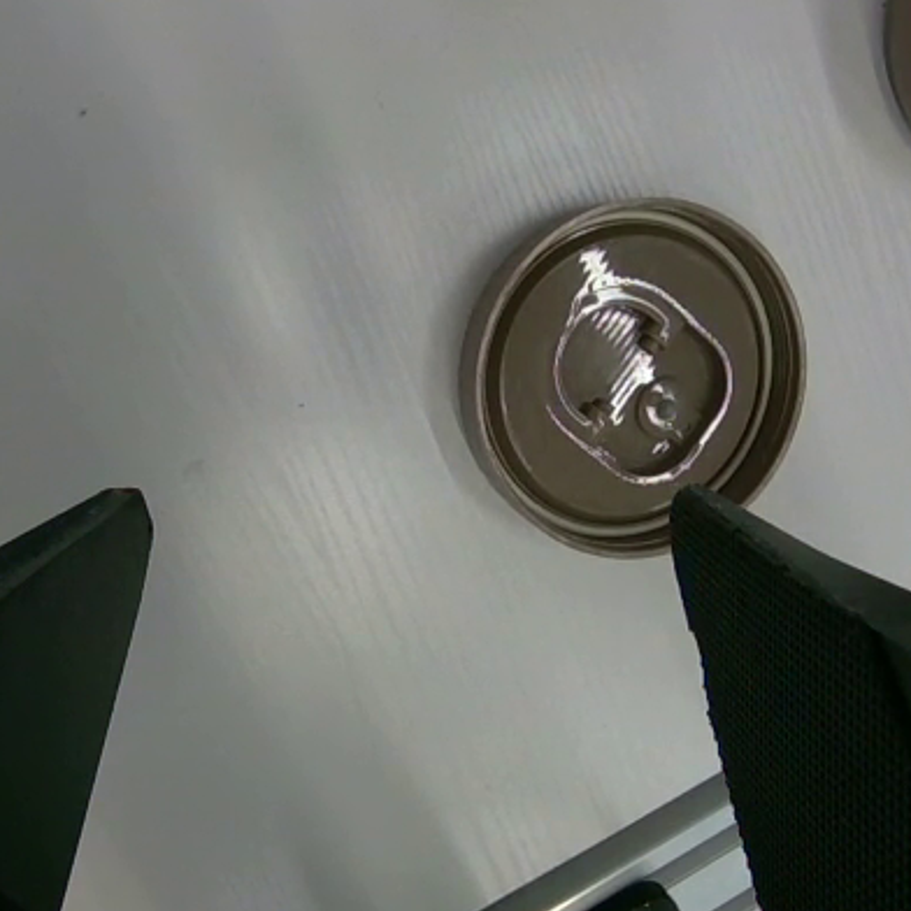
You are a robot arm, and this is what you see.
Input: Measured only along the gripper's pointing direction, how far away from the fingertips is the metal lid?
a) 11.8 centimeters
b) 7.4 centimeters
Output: a)
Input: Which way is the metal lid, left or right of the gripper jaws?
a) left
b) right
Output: b)
